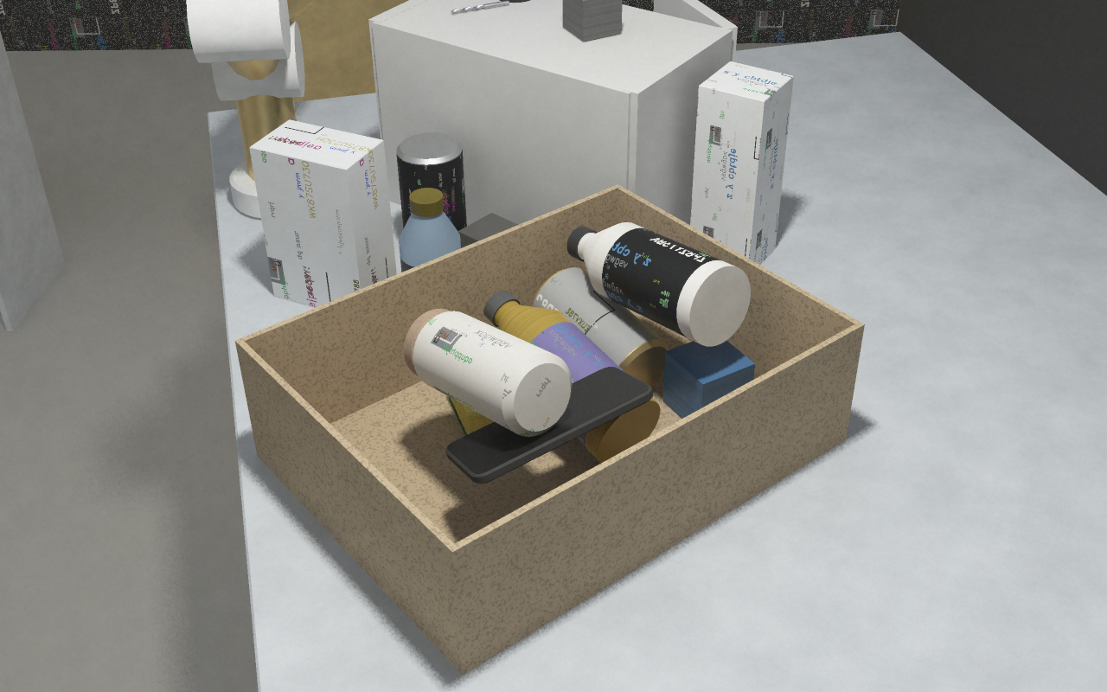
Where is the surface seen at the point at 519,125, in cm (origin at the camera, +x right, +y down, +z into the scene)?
(-3.4, -21.8, 125.2)

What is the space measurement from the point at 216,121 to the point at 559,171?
0.559 metres

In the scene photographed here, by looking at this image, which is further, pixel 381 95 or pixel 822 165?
pixel 822 165

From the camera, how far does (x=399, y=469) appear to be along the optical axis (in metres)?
1.051

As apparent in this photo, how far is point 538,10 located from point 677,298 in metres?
0.452

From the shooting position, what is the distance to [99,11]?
4.093 meters

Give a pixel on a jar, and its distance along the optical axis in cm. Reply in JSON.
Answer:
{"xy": [489, 370], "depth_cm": 91.3}

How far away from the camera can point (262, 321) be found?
1233mm

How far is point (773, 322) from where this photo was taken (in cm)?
108.9

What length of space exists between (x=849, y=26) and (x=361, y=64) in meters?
2.124

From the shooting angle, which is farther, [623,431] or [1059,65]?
[1059,65]

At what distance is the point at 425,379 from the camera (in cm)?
98.7

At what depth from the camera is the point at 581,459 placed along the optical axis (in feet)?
3.471

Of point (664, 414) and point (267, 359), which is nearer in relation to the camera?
point (267, 359)

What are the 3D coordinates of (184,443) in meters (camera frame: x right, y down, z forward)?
(-0.740, 0.195, 2.543)

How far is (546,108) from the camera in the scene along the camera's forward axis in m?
1.221

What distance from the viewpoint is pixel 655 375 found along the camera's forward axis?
3.665 ft

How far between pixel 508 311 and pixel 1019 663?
1.578 feet
